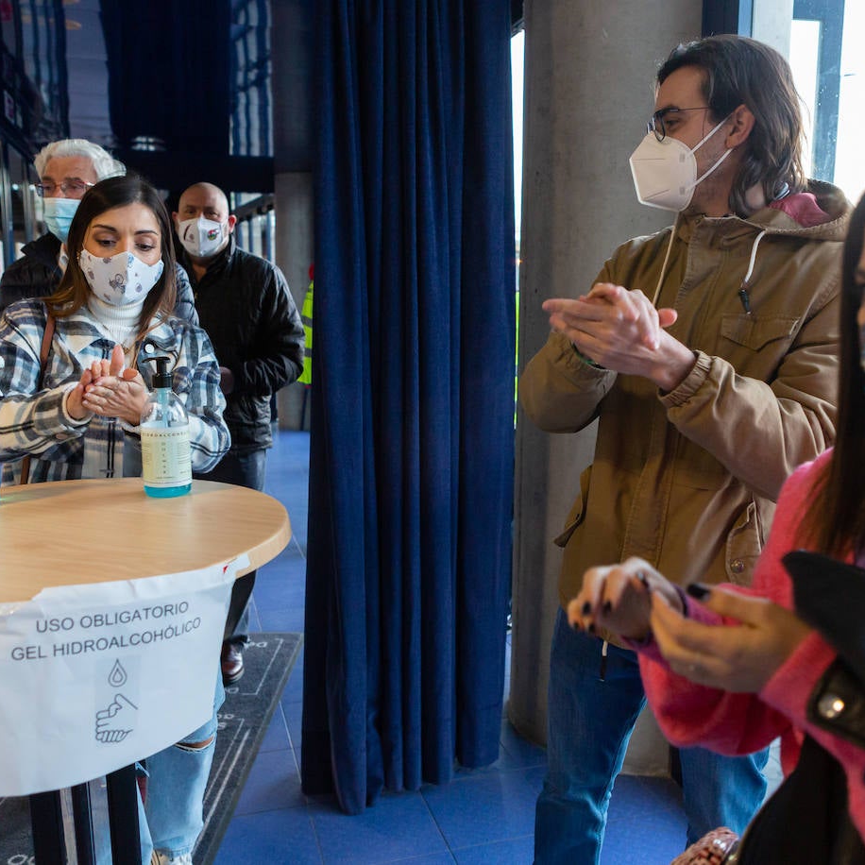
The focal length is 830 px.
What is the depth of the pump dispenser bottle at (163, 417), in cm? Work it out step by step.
Opposite edges: (160, 354), (168, 498)
Actual size ≈ 26.2 cm
Size in the image = √((168 − 160)² + (498 − 354)²) = 144 px
Distance = focal length × actual size ÷ size in the image = 830 × 26.2 ÷ 144 = 151.0 cm
